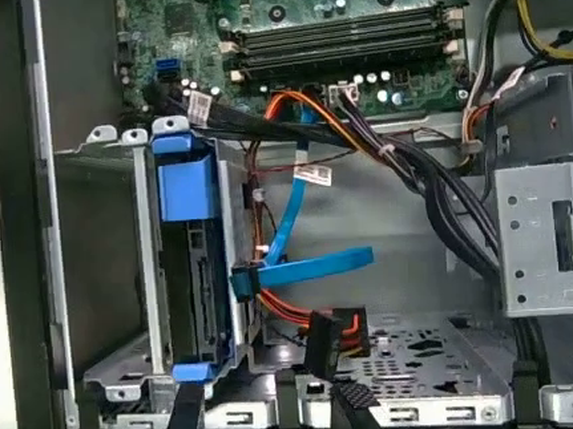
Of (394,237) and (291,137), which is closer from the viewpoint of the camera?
(291,137)

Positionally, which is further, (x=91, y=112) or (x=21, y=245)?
(x=91, y=112)

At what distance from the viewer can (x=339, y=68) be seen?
1.187 feet

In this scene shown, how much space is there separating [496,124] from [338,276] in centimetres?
15.2

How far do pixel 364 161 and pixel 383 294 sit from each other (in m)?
0.097

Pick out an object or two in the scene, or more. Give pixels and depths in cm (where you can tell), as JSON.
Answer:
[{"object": "disk", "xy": [192, 276], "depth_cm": 24.5}, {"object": "flat blue cable", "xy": [299, 266]}]

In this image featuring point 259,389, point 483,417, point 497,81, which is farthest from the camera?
point 497,81

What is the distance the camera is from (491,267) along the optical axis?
258 mm

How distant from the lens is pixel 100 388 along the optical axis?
0.794 feet

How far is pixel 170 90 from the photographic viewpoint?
376 millimetres

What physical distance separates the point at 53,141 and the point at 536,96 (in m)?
0.234

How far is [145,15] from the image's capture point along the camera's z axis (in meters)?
0.383

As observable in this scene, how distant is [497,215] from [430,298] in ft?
0.572

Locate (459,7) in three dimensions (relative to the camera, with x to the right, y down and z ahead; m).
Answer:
(0.113, -0.136, 0.354)

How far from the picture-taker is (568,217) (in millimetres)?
223

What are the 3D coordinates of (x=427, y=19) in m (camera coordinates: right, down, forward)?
(0.093, -0.131, 0.358)

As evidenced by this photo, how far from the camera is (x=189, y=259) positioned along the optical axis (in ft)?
0.805

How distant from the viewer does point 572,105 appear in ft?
0.743
